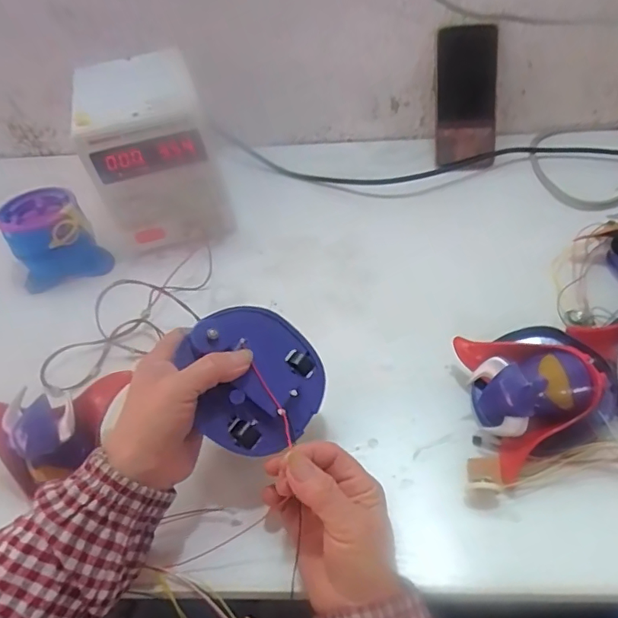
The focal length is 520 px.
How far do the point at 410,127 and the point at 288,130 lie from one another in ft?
0.649

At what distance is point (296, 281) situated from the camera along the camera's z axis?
1.875 ft

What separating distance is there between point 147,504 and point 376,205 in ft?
1.391

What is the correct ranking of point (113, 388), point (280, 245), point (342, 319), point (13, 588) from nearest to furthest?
point (13, 588), point (113, 388), point (342, 319), point (280, 245)

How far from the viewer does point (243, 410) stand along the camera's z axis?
376 mm

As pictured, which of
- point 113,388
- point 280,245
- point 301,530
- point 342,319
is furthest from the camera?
point 280,245

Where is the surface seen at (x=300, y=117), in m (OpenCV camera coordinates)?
(-0.010, -0.287, 0.806)

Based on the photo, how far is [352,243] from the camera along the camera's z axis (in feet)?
1.934

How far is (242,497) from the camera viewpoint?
42.0 cm

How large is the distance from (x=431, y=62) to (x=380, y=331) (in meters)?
0.384

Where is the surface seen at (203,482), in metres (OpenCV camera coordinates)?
(-0.088, 0.147, 0.442)

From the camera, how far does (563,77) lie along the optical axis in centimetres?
67.2

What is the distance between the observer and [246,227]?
2.064ft

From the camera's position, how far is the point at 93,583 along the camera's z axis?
12.53 inches

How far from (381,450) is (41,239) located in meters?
0.415

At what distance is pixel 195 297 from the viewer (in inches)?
22.62

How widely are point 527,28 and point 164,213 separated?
0.488 meters

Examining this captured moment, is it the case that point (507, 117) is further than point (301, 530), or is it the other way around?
point (507, 117)

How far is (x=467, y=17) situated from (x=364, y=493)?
56.7cm

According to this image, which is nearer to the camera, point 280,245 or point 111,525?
point 111,525

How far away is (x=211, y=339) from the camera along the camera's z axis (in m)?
0.380

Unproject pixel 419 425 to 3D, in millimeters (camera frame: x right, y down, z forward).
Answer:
(96, 100, 437)

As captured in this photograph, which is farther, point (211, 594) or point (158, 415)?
point (211, 594)
